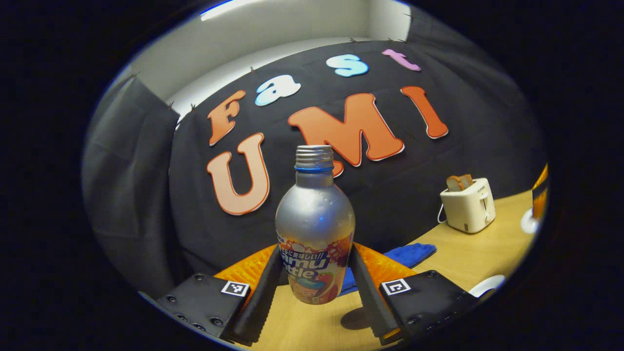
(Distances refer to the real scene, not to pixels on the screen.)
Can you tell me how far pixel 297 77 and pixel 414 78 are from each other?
62.8 cm

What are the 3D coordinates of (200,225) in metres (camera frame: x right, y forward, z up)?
(-0.496, 0.534, -0.239)

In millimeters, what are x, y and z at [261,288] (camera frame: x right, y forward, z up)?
(-31, 70, -77)

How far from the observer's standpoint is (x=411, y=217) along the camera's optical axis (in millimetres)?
473

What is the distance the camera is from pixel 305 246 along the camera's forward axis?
3.84 inches

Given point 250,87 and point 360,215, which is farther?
point 250,87

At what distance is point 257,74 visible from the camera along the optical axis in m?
0.723

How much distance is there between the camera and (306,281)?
0.108 meters

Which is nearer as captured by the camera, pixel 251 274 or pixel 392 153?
pixel 251 274

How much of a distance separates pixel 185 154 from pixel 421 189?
3.749 feet

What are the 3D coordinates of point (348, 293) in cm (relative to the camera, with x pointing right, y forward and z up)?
(9.7, 29.6, -34.5)

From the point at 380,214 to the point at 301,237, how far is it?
46.3 cm

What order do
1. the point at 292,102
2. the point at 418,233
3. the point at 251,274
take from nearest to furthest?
1. the point at 251,274
2. the point at 418,233
3. the point at 292,102

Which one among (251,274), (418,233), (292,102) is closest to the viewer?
(251,274)

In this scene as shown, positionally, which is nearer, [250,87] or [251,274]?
[251,274]

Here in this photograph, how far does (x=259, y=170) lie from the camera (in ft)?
1.792

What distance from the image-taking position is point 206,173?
594 millimetres

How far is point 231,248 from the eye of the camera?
50.4cm

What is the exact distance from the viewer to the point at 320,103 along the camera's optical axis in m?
0.568

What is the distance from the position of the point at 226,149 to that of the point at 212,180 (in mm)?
168

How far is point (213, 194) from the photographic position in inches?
22.04

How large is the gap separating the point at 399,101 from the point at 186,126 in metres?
1.216

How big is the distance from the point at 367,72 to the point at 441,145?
0.532 metres
